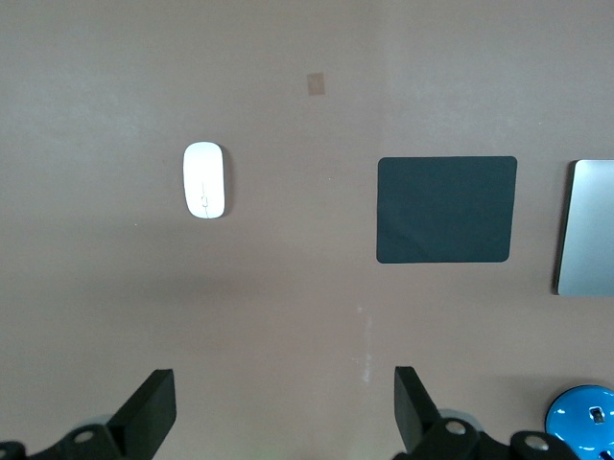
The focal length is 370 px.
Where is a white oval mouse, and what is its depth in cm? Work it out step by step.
Position in the image: (203, 163)
Endpoints: (203, 142), (203, 218)
Apparent span = 218 - 142 = 76 px
Real span ~ 11.3 cm
Distance from the camera = focal length * real span / apparent span = 370 * 11.3 / 76 = 55.0 cm
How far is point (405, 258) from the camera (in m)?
0.582
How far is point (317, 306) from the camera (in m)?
0.601
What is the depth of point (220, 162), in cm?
54.9
